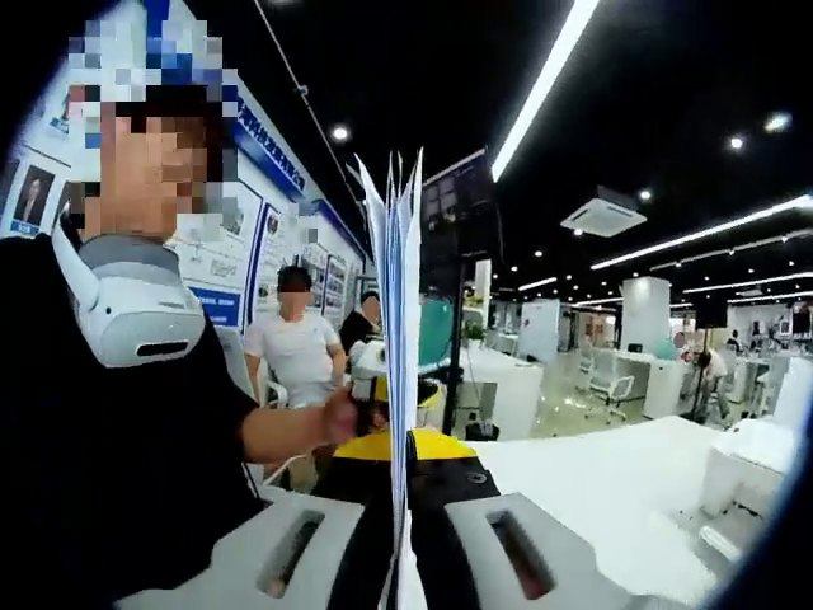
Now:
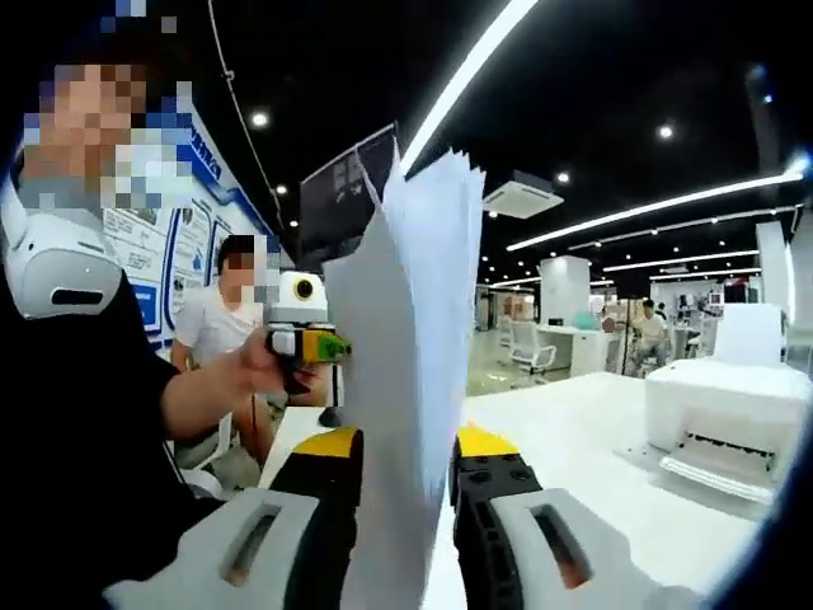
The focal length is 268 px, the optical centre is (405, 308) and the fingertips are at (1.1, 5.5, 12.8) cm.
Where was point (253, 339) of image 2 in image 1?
[337, 397]
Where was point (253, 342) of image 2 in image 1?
[337, 399]
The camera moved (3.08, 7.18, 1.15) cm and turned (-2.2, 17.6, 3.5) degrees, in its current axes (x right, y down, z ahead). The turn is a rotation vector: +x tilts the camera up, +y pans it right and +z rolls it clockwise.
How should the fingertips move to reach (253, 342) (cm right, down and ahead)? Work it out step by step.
In image 1: (337, 399)
Lens distortion: noticeable, but triangulation still works here
With the camera's turn undone = (337, 399) rotated by (2.2, -17.6, -3.5) degrees = (247, 406)
Parallax in y = 406 - 342 = 64 px
Pixels from centre = 406 - 308 = 98 px
Depth = (focal length * move down - pixels from centre * move ahead) / parallax = (268 * 7.18 - 98 * 1.15) / 64 = (1924.24 - 112.7) / 64 = 1811.54 / 64 = 28.3 cm
Right of the camera ~ -18.2 cm
Down from the camera ~ 4.0 cm
Offset = (right, down, depth) - fingertips = (-18.2, 4.0, 28.3) - (1.1, 5.5, 12.8) = (-19.3, -1.5, 15.5) cm
Is that point where the fingertips would close? no
